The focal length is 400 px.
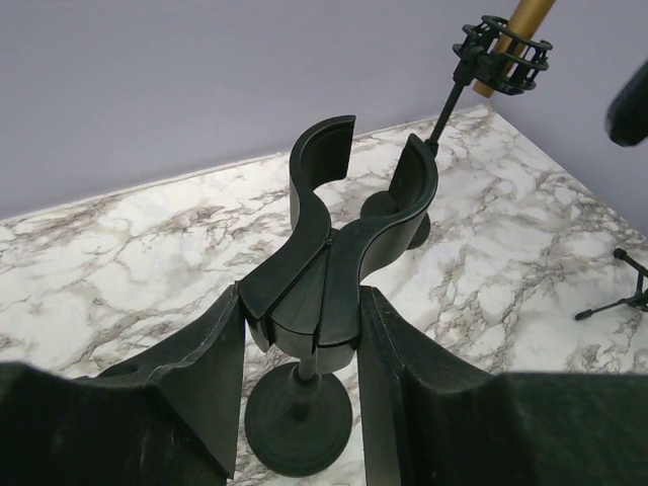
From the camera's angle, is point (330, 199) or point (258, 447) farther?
point (330, 199)

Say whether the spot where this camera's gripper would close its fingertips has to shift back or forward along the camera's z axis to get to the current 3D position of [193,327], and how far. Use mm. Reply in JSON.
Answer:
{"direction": "back", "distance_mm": 47}

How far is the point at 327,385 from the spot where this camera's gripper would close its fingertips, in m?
0.299

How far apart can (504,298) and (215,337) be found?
54.9 cm

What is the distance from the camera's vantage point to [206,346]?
0.299ft

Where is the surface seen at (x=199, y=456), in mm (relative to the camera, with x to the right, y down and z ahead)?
(-28, 46, 87)

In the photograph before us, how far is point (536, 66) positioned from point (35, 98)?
1.756 ft

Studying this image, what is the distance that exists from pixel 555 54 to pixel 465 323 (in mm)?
615

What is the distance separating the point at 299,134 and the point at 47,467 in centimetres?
65.9

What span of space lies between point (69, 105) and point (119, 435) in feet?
1.636

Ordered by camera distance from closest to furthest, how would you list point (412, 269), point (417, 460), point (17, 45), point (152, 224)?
point (417, 460) < point (17, 45) < point (152, 224) < point (412, 269)

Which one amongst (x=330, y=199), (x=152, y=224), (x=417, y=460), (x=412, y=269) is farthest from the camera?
(x=330, y=199)

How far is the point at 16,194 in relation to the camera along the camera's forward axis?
0.481m

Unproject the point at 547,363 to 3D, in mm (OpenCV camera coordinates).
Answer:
(287, 151, 511)

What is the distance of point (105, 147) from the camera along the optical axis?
0.499 meters

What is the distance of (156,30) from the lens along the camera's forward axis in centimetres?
42.9

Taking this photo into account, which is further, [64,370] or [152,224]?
[152,224]

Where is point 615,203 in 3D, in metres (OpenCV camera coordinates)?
(0.572, -0.089, 0.777)

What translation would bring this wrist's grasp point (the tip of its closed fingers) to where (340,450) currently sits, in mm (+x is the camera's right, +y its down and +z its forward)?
(20, 182, 242)

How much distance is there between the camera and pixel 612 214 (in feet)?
2.423

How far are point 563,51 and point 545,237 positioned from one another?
0.397 meters

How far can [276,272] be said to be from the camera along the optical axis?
13.2 centimetres

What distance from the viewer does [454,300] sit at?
0.545 metres

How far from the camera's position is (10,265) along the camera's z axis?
45.2 centimetres

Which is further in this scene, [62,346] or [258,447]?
[62,346]

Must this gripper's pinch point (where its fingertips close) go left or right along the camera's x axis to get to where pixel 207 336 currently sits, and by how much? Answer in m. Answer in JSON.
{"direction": "left", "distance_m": 0.023}

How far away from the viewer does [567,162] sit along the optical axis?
0.829 meters
